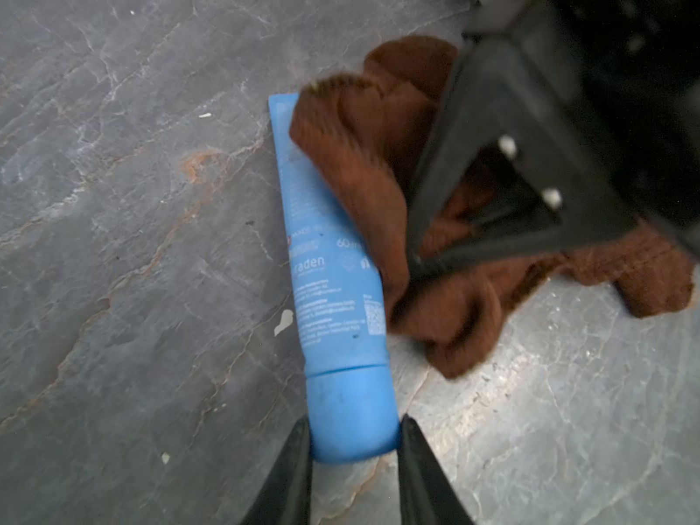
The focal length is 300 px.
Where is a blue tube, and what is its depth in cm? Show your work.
Position in the image: (337, 287)
Edges: (292, 281), (377, 270)
Apparent span = √((377 − 292)² + (281 − 270)²) = 86 px
Real span ≈ 3.0 cm
Depth = focal length × real span ÷ apparent span = 300 × 3.0 ÷ 86 = 10.5 cm
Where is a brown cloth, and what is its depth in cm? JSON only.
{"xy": [363, 117], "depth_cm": 11.4}
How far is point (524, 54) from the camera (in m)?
0.070
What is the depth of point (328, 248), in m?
0.100
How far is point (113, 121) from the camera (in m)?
0.143
